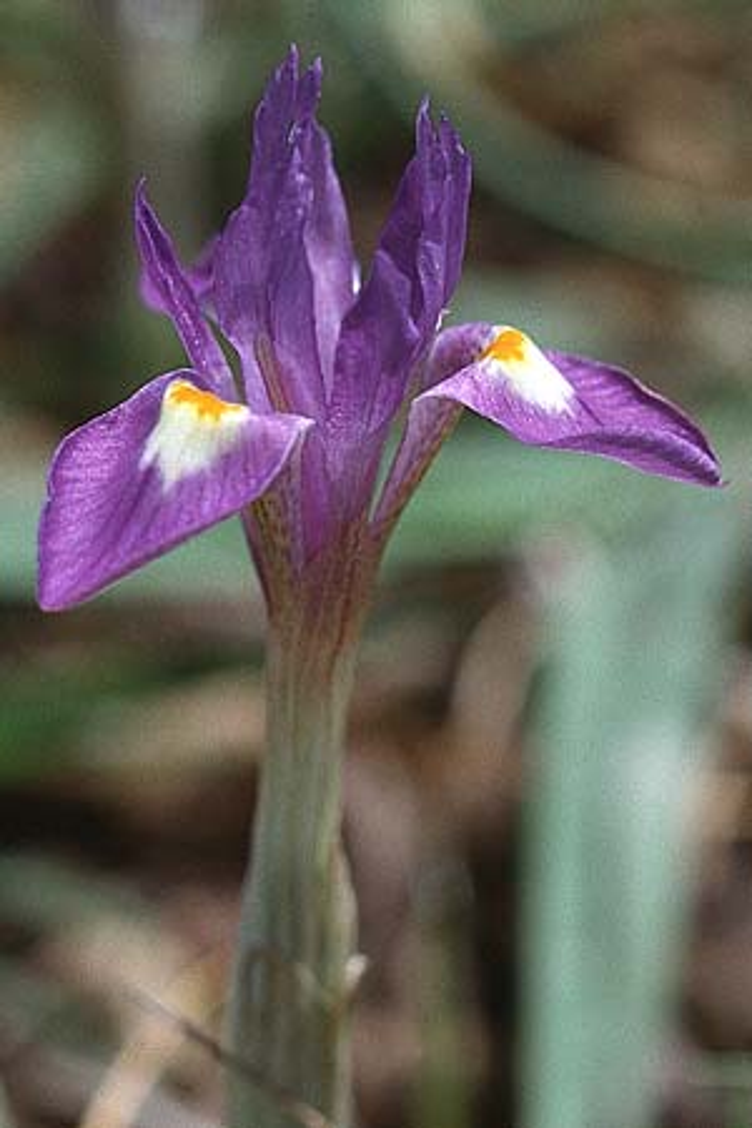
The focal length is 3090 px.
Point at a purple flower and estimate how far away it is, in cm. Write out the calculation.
Pixel: (322, 377)
Opposite edges: (51, 472), (622, 372)
Span in pixels = sqrt((622 - 51)^2 + (472 - 372)^2) = 580 px
Real span ≈ 3.4 cm
Distance = focal length * real span / span in pixels = 3090 * 3.4 / 580 = 18.1 cm
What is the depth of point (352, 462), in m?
0.181
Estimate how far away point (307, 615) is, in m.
0.183
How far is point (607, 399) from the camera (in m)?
0.186
